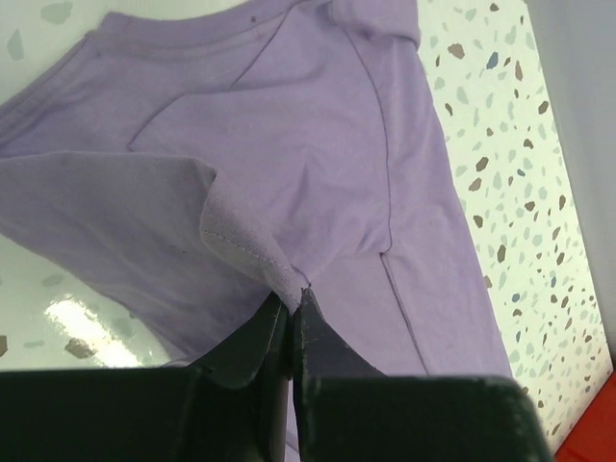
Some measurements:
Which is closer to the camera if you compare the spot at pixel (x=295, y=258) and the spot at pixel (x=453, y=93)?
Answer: The spot at pixel (x=295, y=258).
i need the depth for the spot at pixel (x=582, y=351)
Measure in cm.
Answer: About 57.2 centimetres.
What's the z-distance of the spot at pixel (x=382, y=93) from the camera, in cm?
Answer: About 31.7 centimetres.
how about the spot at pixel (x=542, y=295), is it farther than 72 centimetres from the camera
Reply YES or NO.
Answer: NO.
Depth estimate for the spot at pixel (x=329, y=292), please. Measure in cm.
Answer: About 32.4 centimetres.
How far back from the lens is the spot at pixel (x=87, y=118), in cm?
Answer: About 22.0 centimetres.
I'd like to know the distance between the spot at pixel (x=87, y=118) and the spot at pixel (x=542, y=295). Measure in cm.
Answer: About 53.5 centimetres.
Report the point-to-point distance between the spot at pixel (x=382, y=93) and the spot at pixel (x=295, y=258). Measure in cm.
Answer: About 15.7 centimetres.
